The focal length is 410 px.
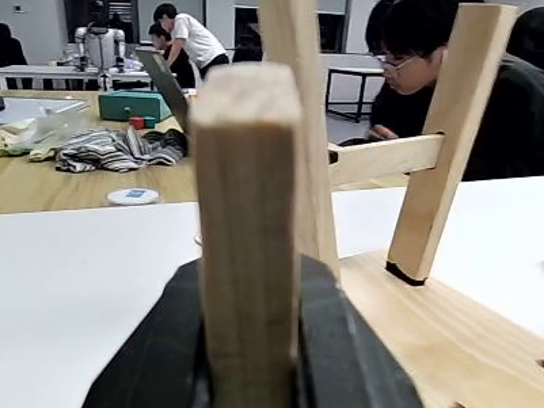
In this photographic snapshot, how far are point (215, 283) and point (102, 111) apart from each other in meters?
1.325

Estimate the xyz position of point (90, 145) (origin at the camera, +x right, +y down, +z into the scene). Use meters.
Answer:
(-0.342, -0.109, 0.756)

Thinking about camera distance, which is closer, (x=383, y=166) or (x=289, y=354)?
(x=289, y=354)

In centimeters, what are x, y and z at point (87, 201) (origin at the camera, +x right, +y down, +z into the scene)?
(-27.7, -0.4, 59.9)

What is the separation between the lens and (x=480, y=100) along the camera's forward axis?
12.00 inches

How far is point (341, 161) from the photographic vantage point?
273 mm

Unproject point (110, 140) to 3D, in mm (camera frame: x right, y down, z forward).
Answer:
(-316, -124, 790)

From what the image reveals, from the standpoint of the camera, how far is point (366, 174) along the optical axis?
290 mm

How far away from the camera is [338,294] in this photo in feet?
0.235

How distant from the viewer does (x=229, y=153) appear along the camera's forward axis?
2.02 inches

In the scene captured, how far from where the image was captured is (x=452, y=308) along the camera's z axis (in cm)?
31.4

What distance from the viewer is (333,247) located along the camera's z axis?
27.7 cm

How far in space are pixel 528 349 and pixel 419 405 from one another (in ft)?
0.898

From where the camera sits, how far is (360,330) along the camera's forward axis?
6.5 centimetres

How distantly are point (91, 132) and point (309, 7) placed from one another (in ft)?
2.238

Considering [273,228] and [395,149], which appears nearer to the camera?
[273,228]

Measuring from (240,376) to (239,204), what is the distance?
0.029 metres

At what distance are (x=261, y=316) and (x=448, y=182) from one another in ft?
0.964

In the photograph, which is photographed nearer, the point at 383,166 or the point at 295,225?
the point at 295,225

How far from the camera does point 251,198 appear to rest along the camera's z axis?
2.11 inches
